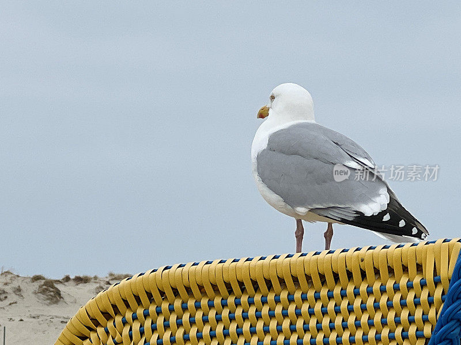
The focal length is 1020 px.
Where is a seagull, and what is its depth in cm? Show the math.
Location: (322, 174)
Opposite edges: (258, 117), (415, 241)
Apparent size = sqrt((415 - 258)^2 + (241 - 117)^2) = 200 px
Physical size ≈ 44.0 cm
Depth = focal length * physical size / apparent size = 1020 * 44.0 / 200 = 224.4 cm
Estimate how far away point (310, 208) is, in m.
2.210
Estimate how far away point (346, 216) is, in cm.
214.6
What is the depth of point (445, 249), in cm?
126.5
